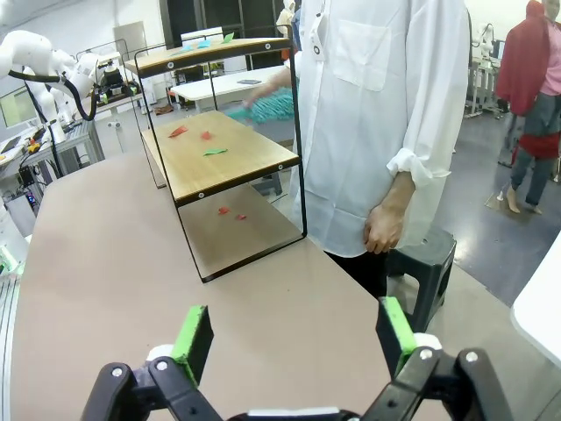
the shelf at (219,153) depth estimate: 52.8 cm
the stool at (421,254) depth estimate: 106.8 cm
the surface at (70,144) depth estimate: 192.0 cm
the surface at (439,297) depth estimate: 114.9 cm
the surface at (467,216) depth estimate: 174.2 cm
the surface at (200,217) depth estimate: 66.4 cm
